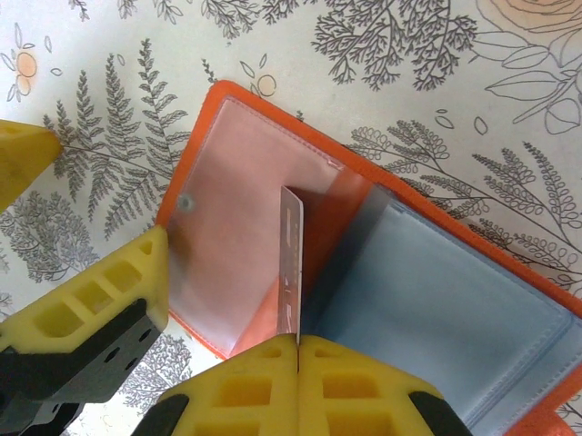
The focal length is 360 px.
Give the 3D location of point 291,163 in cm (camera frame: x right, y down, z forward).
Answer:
(-0.1, -2.0, 13.0)

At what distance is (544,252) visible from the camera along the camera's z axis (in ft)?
0.353

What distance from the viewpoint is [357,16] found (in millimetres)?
112

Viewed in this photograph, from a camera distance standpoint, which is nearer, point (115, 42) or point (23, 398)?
point (23, 398)

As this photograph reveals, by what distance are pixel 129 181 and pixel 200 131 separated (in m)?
0.045

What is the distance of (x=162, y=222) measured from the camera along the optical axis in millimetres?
157

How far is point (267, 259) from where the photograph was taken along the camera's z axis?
142 millimetres

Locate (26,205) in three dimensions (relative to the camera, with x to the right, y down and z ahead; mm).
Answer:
(-143, -6, 188)

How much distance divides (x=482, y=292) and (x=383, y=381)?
6.0 centimetres

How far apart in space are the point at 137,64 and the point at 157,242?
74 mm

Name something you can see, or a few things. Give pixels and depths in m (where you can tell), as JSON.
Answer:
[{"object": "open card holder", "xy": [227, 209], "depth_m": 0.144}, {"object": "credit card", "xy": [290, 263]}]

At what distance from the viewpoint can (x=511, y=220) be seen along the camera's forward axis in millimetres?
109

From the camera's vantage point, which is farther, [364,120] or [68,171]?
[68,171]

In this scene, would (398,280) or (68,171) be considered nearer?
(398,280)

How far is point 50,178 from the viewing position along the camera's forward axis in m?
0.177

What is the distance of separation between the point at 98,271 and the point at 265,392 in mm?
79

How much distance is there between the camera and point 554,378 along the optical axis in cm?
10.7

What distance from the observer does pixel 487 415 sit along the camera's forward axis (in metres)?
0.116
